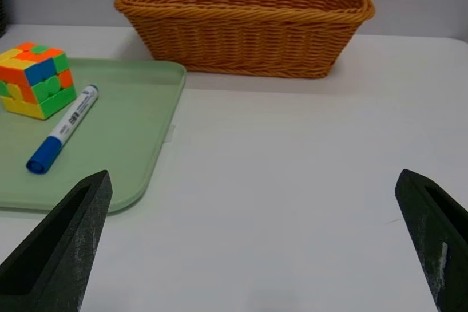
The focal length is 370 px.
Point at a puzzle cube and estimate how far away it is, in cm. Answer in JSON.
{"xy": [30, 68], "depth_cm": 35.5}
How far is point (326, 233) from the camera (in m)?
0.276
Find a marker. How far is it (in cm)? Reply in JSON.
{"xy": [40, 162], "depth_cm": 31.4}
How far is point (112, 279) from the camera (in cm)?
24.7
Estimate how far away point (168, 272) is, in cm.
25.1
